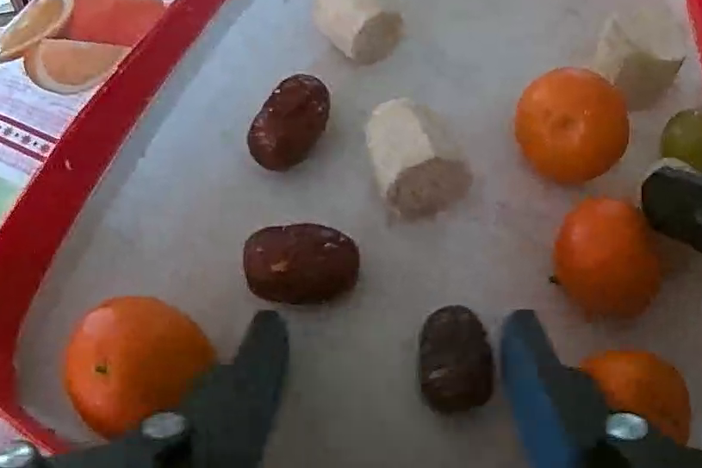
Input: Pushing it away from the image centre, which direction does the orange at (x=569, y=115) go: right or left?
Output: right
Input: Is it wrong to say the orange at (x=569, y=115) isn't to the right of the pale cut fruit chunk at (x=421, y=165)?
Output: yes
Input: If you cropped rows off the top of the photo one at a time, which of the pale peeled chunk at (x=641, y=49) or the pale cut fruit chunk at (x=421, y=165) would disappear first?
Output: the pale peeled chunk
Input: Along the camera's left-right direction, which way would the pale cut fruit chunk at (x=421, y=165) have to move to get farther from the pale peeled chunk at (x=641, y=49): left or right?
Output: left
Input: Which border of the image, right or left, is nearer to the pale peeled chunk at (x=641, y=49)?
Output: right
